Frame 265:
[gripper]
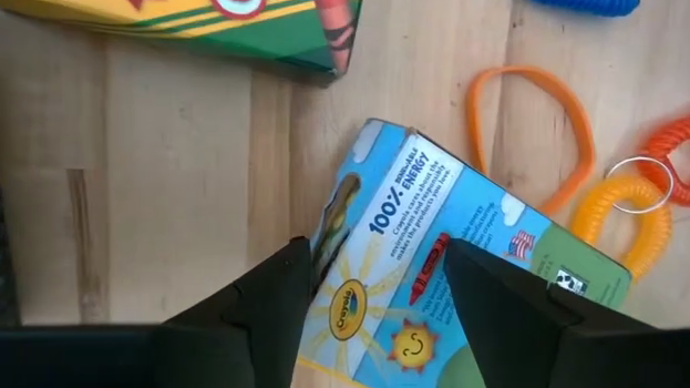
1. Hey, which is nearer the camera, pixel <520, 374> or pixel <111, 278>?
pixel <520, 374>
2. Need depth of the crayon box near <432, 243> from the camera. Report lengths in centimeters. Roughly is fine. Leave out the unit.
10
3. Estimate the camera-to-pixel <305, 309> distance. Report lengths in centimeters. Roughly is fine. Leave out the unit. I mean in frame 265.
10
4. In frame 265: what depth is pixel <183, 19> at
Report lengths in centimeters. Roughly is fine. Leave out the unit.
8
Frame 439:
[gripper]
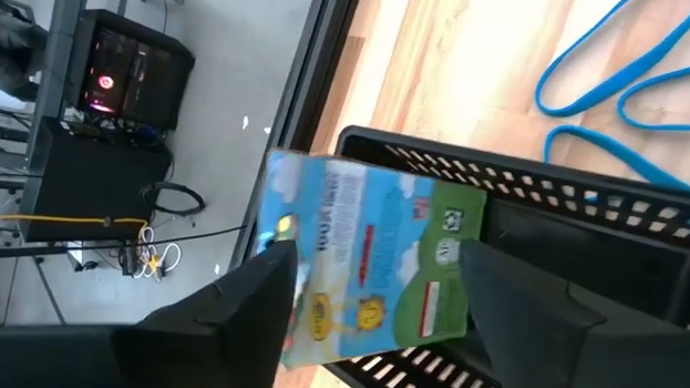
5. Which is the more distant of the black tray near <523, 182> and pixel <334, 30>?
pixel <334, 30>
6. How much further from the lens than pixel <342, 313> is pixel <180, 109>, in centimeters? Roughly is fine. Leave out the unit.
195
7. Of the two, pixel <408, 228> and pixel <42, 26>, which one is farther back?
pixel <42, 26>
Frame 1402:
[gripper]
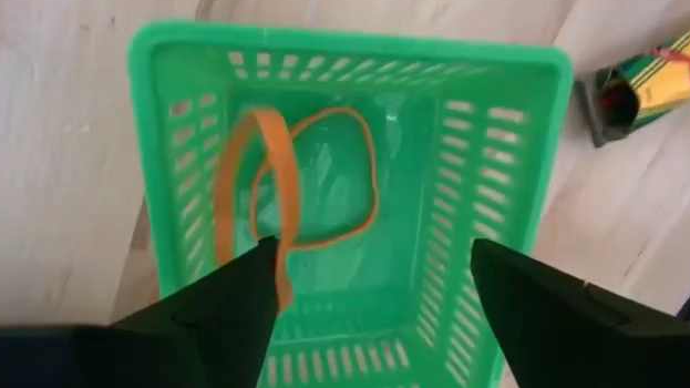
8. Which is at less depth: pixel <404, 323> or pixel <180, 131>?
pixel <180, 131>
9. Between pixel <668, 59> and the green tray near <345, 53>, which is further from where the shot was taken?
pixel <668, 59>
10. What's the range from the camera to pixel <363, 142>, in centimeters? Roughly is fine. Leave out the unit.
15
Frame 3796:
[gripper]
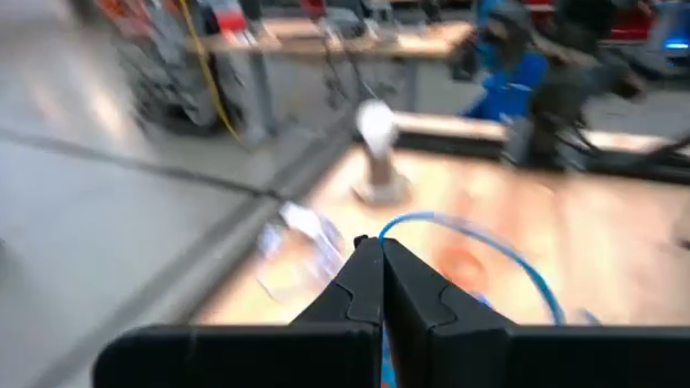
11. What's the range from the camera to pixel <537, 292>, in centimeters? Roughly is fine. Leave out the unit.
41
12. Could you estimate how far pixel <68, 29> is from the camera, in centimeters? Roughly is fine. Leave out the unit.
493
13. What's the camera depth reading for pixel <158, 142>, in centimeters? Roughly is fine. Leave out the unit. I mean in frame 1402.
8
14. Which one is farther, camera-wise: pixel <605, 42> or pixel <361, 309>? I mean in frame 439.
pixel <605, 42>
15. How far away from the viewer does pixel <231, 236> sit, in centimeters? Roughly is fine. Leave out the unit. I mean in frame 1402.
13
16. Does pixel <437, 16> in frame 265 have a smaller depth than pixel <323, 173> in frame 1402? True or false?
true
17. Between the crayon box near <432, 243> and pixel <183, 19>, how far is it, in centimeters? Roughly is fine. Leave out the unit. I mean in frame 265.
9
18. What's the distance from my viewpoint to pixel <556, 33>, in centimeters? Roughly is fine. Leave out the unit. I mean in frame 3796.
37
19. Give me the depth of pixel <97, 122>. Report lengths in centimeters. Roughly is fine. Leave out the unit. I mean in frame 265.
11
